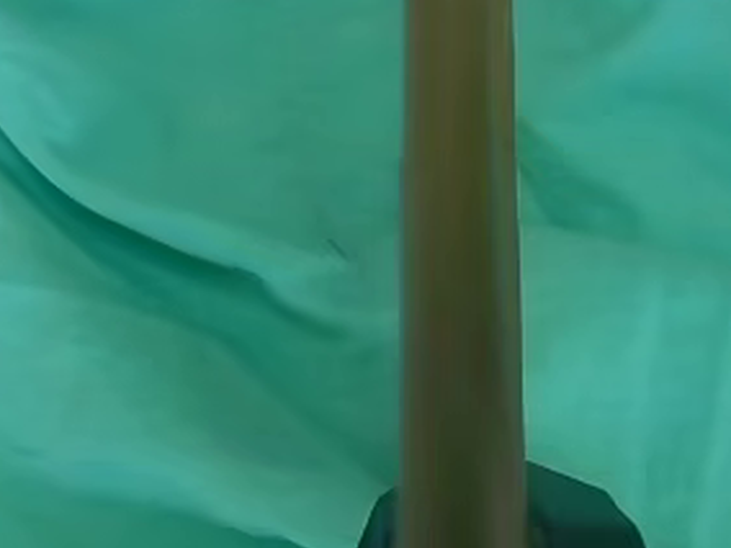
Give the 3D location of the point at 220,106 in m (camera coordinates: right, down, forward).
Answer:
(-0.023, -0.026, 0.167)

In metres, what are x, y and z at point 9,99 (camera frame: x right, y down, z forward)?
(-0.057, -0.028, 0.169)

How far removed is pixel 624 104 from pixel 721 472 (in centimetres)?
5.7

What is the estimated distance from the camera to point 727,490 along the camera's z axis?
124 millimetres

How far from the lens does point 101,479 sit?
0.153 meters

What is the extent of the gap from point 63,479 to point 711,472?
96mm

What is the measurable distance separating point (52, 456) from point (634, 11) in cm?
11.1

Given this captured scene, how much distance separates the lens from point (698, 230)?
0.144 m

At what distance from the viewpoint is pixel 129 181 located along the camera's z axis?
163 millimetres

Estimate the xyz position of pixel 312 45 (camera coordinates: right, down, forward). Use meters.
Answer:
(-0.008, -0.037, 0.171)

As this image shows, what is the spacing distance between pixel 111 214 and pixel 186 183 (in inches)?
0.50

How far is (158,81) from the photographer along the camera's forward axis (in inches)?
6.63

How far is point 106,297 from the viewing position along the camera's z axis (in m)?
0.158

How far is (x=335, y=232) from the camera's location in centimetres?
15.5

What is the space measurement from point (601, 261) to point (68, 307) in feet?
0.267

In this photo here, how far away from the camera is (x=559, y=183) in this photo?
0.149m

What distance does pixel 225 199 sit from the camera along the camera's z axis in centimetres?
16.1
